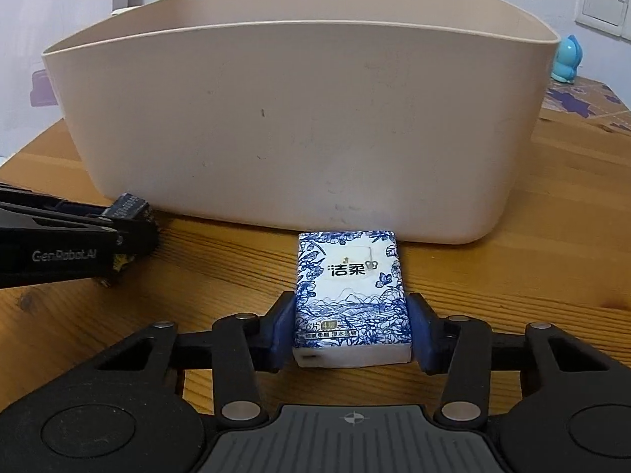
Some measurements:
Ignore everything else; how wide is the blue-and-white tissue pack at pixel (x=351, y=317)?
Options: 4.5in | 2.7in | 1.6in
1.6in
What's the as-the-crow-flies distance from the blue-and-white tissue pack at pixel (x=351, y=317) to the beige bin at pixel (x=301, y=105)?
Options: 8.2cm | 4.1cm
8.2cm
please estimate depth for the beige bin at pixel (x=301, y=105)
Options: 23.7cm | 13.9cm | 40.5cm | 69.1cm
13.9cm
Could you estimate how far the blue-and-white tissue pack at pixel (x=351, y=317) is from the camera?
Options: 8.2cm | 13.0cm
13.0cm
